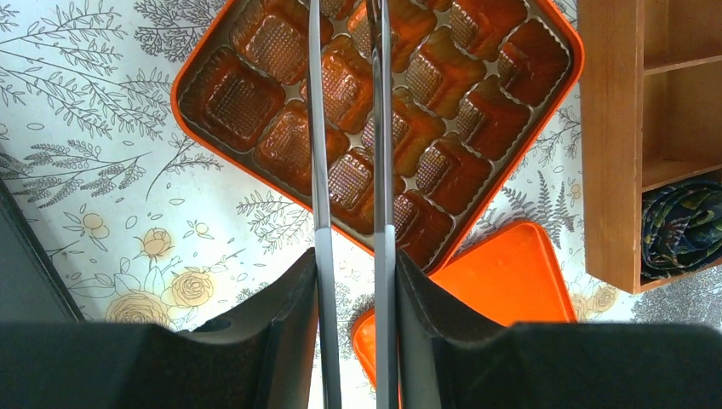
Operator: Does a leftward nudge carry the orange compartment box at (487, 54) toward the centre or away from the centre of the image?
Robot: toward the centre
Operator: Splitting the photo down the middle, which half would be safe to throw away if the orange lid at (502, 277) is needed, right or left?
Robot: left
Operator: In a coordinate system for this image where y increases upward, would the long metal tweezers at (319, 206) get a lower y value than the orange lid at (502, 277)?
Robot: no
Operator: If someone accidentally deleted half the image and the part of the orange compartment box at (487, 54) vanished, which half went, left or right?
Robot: right
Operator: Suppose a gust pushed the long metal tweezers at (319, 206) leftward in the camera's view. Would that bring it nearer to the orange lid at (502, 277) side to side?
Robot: no
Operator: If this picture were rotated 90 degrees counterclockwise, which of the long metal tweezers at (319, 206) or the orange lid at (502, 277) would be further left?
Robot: the long metal tweezers
